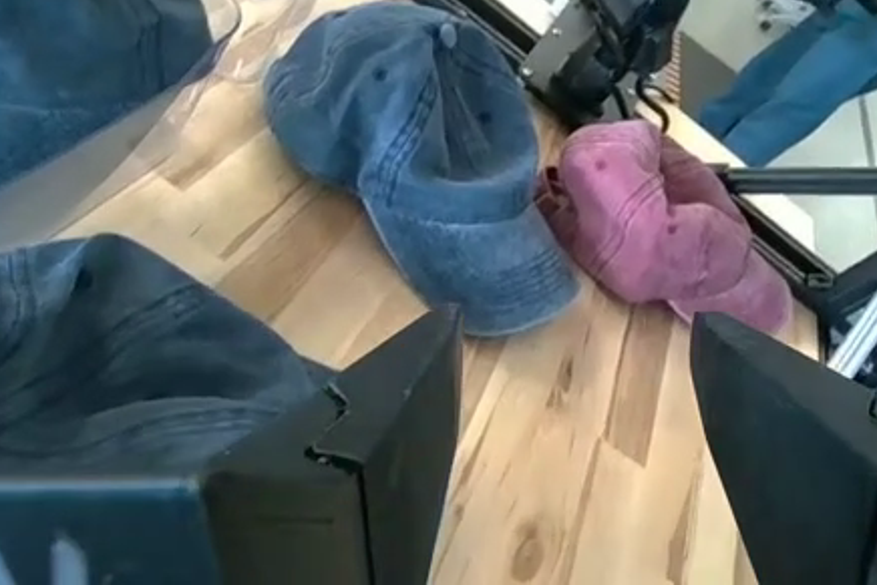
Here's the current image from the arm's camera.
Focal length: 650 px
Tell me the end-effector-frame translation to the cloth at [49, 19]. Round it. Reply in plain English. Should be 9 inches to the left, 2 inches up and 8 inches forward.
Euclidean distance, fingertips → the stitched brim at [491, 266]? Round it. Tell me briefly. roughly 13 inches
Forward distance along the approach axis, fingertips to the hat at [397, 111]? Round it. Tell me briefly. About 12 inches, forward only.
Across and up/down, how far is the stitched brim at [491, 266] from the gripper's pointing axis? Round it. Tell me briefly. Shift 2 inches to the left and 5 inches down.
